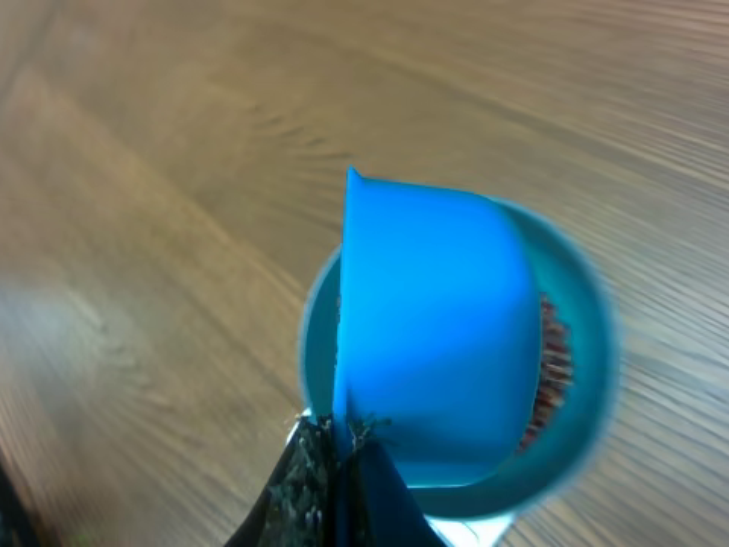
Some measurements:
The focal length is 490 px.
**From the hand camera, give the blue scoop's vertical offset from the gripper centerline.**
It's 1.3 cm up.

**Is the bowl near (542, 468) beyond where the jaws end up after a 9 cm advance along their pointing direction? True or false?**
True.

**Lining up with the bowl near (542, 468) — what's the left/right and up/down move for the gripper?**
9.7 cm right and 12.1 cm down in the tool frame.

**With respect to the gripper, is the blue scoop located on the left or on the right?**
Should be right.

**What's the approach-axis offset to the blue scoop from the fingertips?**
Around 1.3 cm forward.

